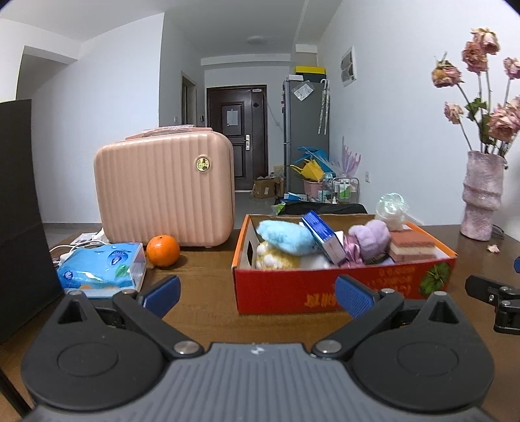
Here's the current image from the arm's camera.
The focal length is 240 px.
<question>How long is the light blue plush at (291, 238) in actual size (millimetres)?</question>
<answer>~89 millimetres</answer>
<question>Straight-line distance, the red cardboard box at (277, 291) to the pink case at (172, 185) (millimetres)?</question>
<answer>~289 millimetres</answer>
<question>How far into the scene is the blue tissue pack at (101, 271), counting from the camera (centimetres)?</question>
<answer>~30.0 centimetres</answer>
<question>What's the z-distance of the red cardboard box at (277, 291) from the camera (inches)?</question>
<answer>~11.1 inches</answer>
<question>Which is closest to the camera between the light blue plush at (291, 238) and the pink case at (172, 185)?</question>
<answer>the light blue plush</answer>
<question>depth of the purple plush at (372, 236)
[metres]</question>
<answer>~0.342 metres</answer>
